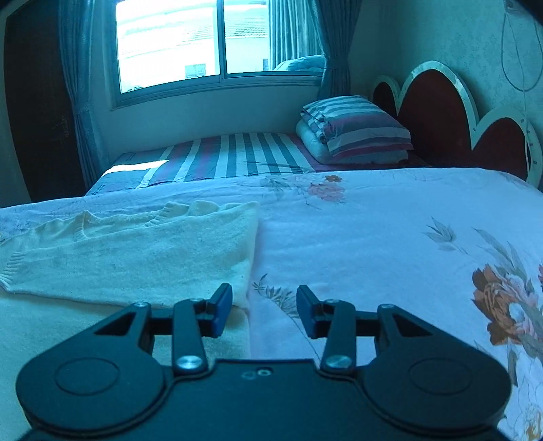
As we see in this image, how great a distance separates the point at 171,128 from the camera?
169.8 cm

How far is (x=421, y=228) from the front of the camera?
29.4cm

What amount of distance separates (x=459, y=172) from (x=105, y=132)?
2.133m

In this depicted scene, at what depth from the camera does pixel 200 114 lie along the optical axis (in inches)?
66.33

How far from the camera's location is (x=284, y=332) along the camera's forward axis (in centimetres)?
19.4

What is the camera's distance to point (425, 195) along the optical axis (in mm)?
367

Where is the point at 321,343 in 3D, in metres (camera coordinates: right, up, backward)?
(0.044, -0.088, -0.183)

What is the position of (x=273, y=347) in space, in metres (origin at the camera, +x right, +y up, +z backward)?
(0.006, -0.089, -0.182)

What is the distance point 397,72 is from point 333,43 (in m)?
0.503

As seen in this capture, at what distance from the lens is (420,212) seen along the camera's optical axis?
32.6cm

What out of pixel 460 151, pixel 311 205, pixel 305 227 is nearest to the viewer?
pixel 305 227

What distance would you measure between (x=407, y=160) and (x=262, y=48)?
2.347 meters

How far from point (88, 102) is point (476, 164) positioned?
2.432m

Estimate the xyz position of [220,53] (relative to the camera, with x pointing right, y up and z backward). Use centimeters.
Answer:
(-32.9, 129.3, -148.7)

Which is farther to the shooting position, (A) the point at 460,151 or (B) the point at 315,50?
(B) the point at 315,50

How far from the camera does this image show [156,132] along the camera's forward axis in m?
1.690

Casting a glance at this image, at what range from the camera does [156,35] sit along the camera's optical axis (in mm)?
1355

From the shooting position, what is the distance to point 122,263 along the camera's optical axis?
0.853ft

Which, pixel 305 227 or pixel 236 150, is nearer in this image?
pixel 305 227

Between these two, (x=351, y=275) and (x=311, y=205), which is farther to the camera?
(x=311, y=205)

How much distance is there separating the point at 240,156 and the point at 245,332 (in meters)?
1.321

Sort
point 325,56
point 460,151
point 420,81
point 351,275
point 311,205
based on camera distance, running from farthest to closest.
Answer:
1. point 325,56
2. point 420,81
3. point 460,151
4. point 311,205
5. point 351,275

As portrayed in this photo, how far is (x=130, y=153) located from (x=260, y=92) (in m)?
1.070
